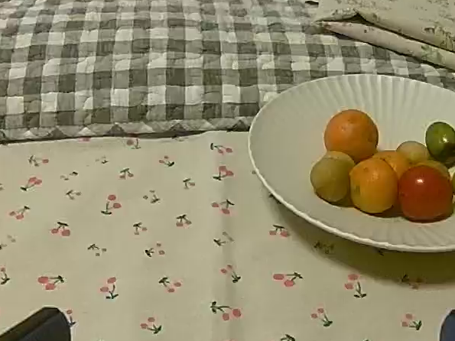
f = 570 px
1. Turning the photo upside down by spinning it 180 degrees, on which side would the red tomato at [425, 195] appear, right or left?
left
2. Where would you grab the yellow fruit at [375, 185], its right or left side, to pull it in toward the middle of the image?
left
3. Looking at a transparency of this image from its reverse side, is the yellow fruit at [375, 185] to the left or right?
left
